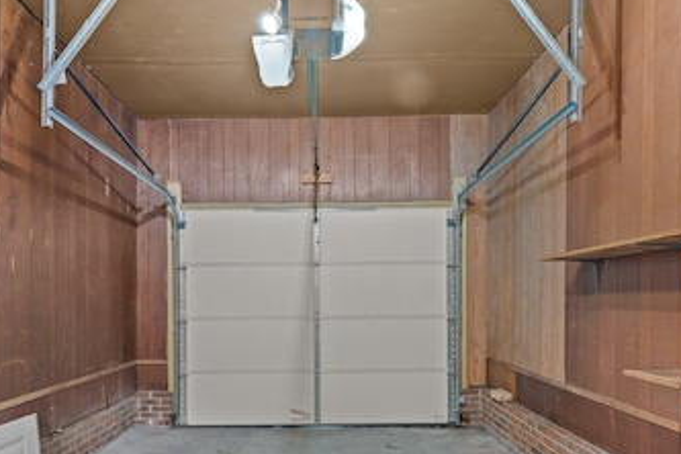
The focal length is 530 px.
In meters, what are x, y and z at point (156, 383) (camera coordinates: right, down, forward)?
(-1.76, 1.50, 4.82)

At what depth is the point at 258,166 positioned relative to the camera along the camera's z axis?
512 cm

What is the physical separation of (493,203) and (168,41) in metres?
2.98

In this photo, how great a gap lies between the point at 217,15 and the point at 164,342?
117 inches

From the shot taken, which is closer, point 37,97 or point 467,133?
point 37,97

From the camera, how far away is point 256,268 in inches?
194

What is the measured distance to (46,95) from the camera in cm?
281

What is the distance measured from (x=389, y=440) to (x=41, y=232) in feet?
10.1

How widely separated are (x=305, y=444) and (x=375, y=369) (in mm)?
1013

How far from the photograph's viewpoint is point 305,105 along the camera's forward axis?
192 inches

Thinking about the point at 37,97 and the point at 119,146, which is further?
the point at 119,146

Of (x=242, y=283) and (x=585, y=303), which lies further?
(x=242, y=283)

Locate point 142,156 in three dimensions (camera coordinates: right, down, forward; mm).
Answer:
(-1863, -624, 5023)

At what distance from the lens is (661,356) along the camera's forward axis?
2429mm

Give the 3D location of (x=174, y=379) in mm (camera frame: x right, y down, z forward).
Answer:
(-1570, 1447, 4782)

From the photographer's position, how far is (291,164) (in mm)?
5126

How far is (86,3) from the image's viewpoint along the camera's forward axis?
315 centimetres

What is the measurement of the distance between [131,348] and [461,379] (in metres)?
3.08

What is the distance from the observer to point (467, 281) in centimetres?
500

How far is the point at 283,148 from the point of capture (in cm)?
515

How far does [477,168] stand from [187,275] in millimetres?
2876
